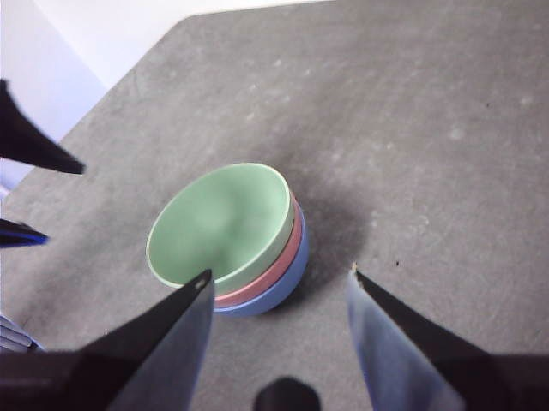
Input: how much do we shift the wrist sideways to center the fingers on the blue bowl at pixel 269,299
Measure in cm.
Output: Left 1.0 centimeters
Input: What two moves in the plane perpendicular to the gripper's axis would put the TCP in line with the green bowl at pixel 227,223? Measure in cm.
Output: Left 6.1 centimeters, down 10.9 centimeters
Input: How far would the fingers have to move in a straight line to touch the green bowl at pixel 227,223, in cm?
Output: 31.8 centimeters
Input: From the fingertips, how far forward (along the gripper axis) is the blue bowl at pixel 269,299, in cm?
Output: 18.7 centimeters
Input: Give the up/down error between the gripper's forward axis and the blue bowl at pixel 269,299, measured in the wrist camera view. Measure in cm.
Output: Down 14.0 centimeters
